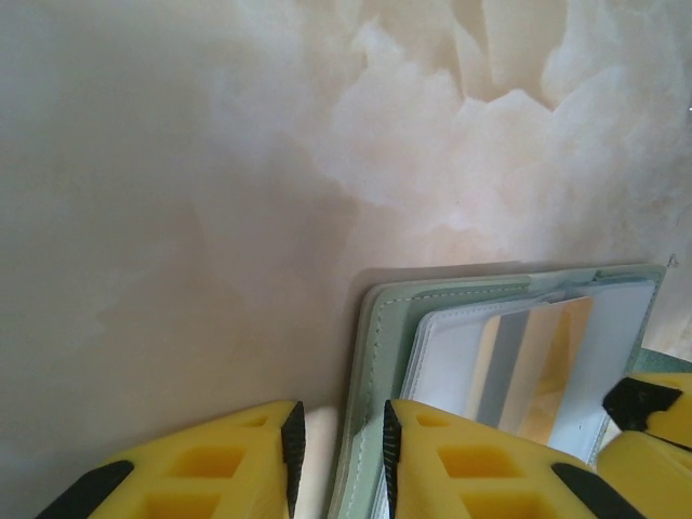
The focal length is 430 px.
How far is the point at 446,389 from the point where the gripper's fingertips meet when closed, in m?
0.033

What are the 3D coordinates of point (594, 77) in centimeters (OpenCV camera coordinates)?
(7.0, -5.1, 11.5)

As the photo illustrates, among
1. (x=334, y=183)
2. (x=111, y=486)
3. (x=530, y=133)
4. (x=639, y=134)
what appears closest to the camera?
(x=111, y=486)

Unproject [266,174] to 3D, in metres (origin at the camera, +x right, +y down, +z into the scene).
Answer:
(-0.012, -0.015, 0.071)

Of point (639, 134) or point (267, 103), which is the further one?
point (639, 134)

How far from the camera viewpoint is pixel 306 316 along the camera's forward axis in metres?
0.085

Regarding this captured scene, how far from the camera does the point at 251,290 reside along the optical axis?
77mm

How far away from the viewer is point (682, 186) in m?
0.174

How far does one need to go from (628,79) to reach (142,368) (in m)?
0.149

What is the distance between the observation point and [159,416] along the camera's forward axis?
0.243 feet

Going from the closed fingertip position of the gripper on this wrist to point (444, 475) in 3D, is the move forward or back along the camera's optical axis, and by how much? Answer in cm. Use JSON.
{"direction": "back", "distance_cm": 3.3}

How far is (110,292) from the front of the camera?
0.063 meters

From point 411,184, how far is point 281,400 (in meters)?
0.053

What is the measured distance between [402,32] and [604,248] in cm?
11.7

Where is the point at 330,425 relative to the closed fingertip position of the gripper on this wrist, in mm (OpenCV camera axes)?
(-3, 4, 5)

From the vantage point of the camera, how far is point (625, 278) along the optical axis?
165mm

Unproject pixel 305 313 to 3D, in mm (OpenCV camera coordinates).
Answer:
(-7, 10, 85)

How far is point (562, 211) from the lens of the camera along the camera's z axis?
0.127m

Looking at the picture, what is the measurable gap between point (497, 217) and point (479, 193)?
1.2 centimetres

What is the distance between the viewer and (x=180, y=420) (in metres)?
0.077

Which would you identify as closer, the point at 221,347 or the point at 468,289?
the point at 221,347

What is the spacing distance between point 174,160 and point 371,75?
0.125ft

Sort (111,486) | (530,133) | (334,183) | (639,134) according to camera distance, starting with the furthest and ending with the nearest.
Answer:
(639,134), (530,133), (334,183), (111,486)

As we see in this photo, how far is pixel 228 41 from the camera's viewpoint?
0.202 ft

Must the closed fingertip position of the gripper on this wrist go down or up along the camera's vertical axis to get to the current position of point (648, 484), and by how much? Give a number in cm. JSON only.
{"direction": "down", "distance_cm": 1.9}

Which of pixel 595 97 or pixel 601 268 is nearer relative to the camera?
pixel 595 97

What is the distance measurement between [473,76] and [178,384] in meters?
0.085
